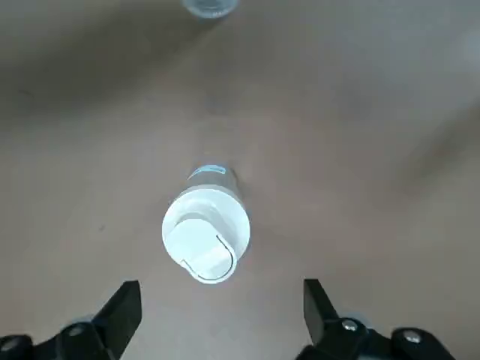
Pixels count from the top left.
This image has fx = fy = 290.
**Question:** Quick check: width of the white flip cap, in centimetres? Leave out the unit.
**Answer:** 5.8

